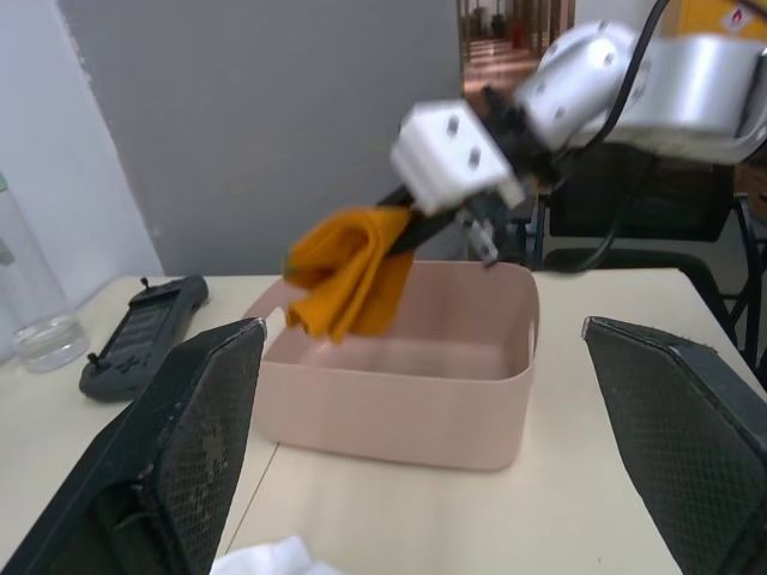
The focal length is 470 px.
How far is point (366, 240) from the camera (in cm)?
26.3
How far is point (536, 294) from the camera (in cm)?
34.7
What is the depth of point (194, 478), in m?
0.065
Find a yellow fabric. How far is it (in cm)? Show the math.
Pixel: (339, 262)
Opposite edges: (285, 279), (408, 272)
Span in the image = sqrt((408 - 285)^2 + (279 - 272)^2) = 123 px
True span: about 7.7 cm
Distance = focal length * true span / span in the image = 470 * 7.7 / 123 = 29.4 cm
